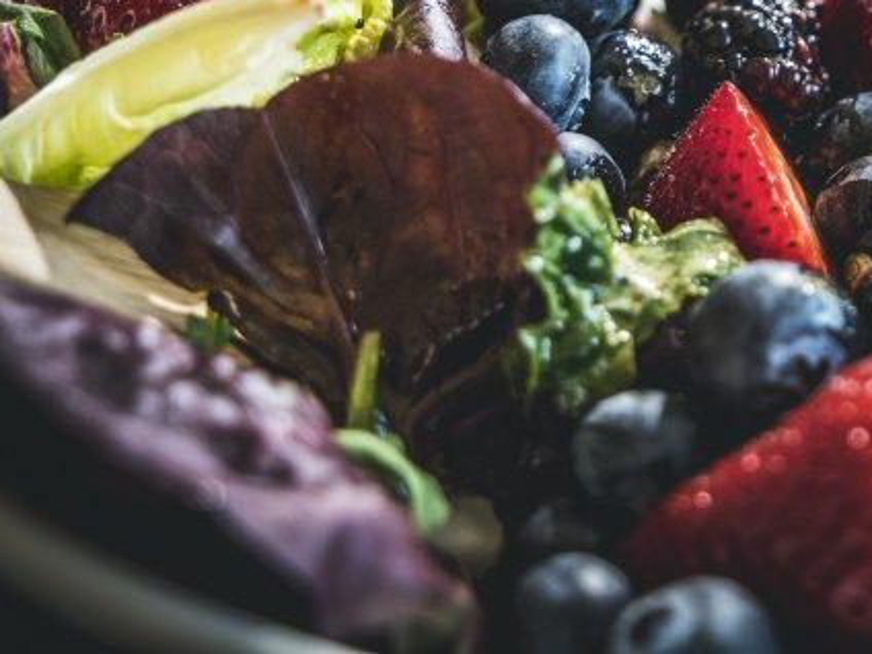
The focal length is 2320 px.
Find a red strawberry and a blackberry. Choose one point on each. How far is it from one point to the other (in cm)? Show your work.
Red strawberry: at (737, 184), depth ≈ 25.1 cm
Blackberry: at (759, 48), depth ≈ 27.2 cm
Difference across the image ≈ 1.6 cm
Depth difference = 27.2 - 25.1 = 2.1 cm
Straight-line distance = √(difference across the image² + depth difference²) = √(1.6² + 2.1²) = 2.6 cm
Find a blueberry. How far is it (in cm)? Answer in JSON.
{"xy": [766, 344], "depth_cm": 22.2}
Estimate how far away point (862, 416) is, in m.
0.212
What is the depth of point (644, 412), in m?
0.222
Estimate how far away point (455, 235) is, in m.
0.236
